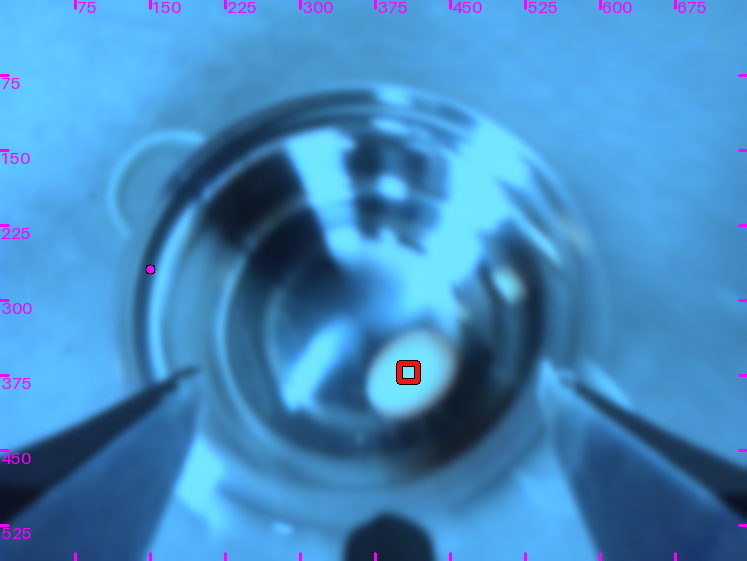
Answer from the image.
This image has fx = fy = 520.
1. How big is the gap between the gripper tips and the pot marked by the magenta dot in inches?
7.2 inches in a straight line.
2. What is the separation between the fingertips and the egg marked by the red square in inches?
Around 8.2 inches to the egg marked by the red square.
